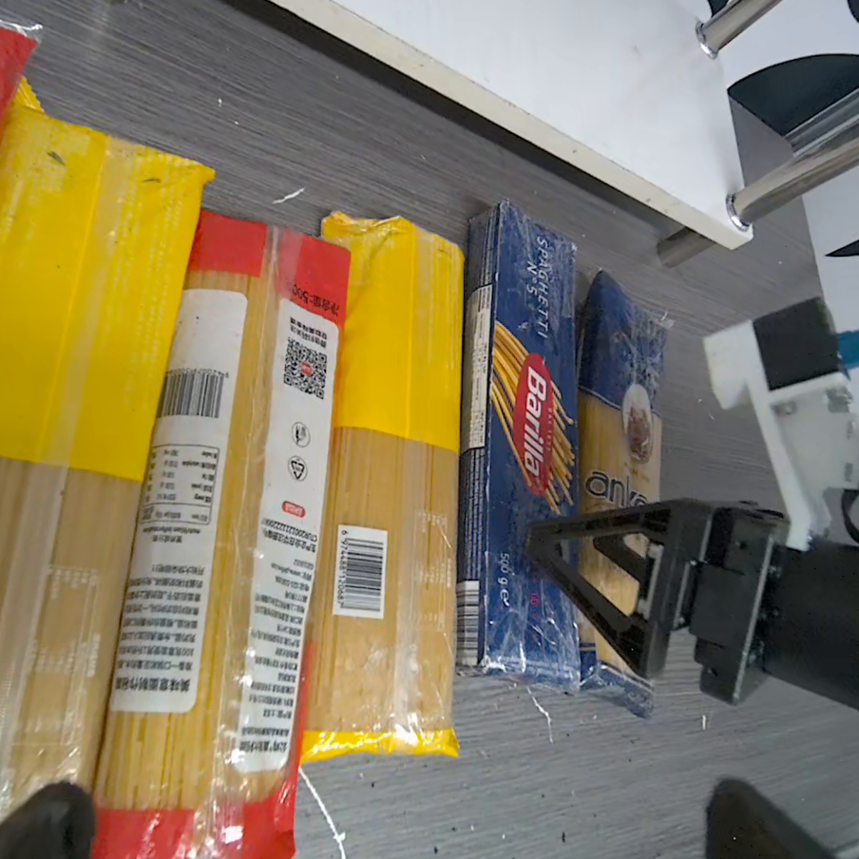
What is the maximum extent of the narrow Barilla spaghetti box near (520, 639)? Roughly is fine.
About 27 centimetres

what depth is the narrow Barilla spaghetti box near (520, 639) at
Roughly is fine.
About 32 centimetres

